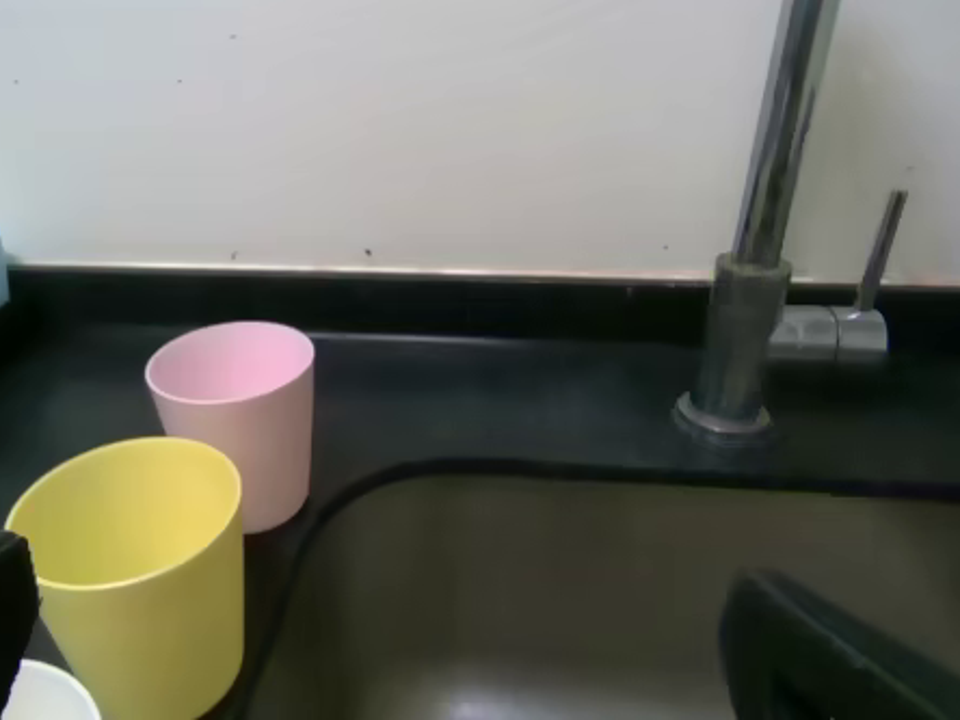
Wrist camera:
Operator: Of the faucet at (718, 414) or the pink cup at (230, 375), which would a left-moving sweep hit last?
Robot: the pink cup
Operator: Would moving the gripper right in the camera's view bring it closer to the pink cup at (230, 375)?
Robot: no
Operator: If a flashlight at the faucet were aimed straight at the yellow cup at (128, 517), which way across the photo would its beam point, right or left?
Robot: left
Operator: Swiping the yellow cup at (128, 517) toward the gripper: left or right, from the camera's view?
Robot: right
